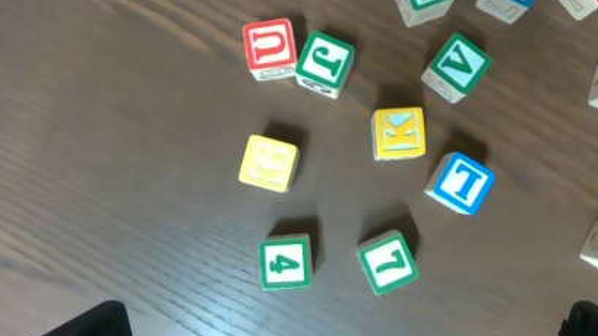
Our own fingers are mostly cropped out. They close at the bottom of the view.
Question: The green-lettered cube seen at (x=285, y=256) closer than 0.3 metres to the fingertips? Write 1 for yes and 0 for no.
Answer: 1

Question: Which side would I find the yellow block seen at (x=269, y=162) on relative to my fingers, left or right? Reply in plain English.
Answer: Aligning the TCP with the yellow block seen at (x=269, y=162) requires a shift to the left.

Question: In gripper-forward terms, how far away is the yellow block seen at (x=269, y=162) from the tips? Reply in plain English.
Answer: To be level with the yellow block seen at (x=269, y=162), the gripper must still advance 0.193 metres.

